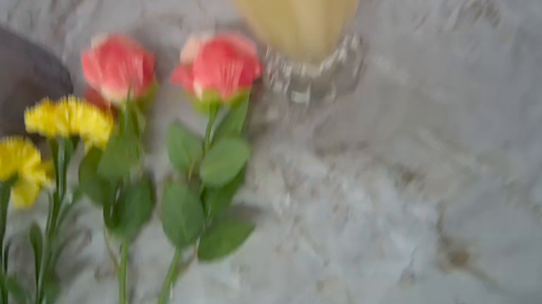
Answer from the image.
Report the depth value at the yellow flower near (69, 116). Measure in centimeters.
31.9cm
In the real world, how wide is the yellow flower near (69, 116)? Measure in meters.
0.034m
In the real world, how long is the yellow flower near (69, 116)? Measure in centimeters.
7.2cm
